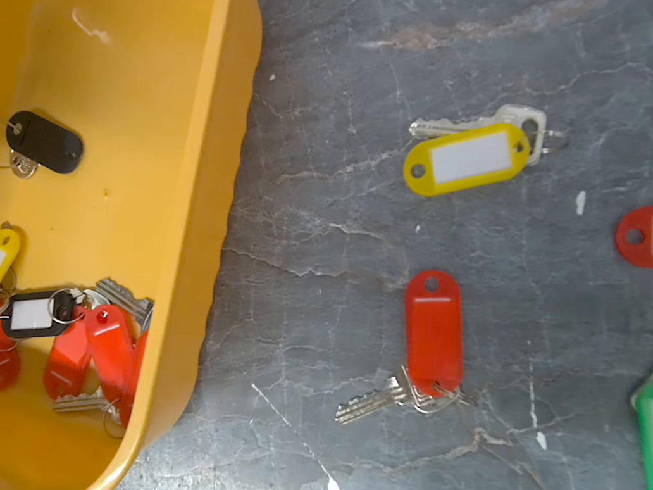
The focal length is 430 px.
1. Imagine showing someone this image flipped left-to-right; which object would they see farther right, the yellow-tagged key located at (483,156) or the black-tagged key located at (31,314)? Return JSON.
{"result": "the black-tagged key"}
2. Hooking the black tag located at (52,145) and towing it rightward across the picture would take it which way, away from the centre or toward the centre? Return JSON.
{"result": "toward the centre"}
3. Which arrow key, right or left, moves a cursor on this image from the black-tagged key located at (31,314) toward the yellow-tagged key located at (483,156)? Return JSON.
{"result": "right"}
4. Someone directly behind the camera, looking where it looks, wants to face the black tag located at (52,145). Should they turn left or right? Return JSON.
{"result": "left"}
